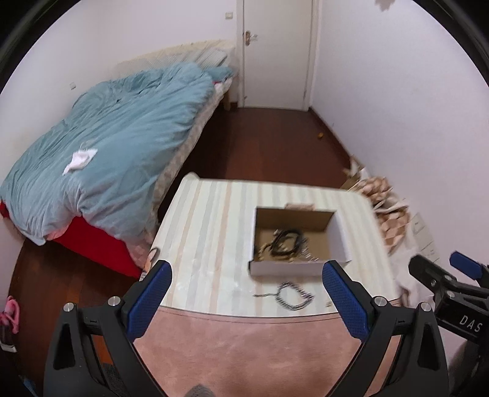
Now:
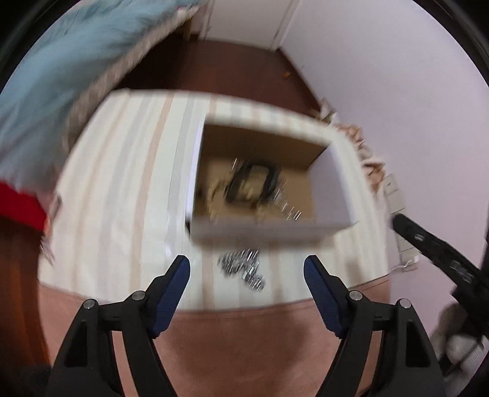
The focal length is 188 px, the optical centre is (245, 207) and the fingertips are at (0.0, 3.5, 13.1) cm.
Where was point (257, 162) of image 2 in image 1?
[290, 230]
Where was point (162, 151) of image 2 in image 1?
[230, 225]
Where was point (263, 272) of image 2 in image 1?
[293, 296]
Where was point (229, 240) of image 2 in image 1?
[273, 277]
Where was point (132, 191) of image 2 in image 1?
[213, 249]
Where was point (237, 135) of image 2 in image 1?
[277, 214]
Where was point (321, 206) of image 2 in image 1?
[332, 254]
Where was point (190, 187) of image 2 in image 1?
[251, 247]
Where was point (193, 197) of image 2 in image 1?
[252, 253]
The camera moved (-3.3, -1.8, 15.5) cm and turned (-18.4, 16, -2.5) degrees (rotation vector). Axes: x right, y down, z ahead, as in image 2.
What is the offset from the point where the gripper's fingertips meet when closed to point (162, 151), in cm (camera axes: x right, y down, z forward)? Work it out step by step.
Match in image 1: (230, 225)
Lens distortion: too large to triangulate
Estimated depth ~ 23.9 cm
Right of the camera ~ -11.7 cm
Down from the camera ~ -7.8 cm
Offset = (right, down, depth) - fingertips = (-11.7, -7.8, 23.9) - (0.0, 3.5, 13.1) = (-11.7, -11.3, 10.8) cm
Between the fingers? no
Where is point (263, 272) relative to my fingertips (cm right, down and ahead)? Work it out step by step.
Match in image 1: (293, 296)
Lens distortion: too large to triangulate
Estimated depth ~ 21.3 cm
Right of the camera ~ 2.1 cm
Down from the camera ~ 7.8 cm
Offset = (right, down, depth) - fingertips = (2.1, 7.8, 21.3) - (0.0, 3.5, 13.1) = (2.1, 4.3, 8.2) cm
Between the fingers? no
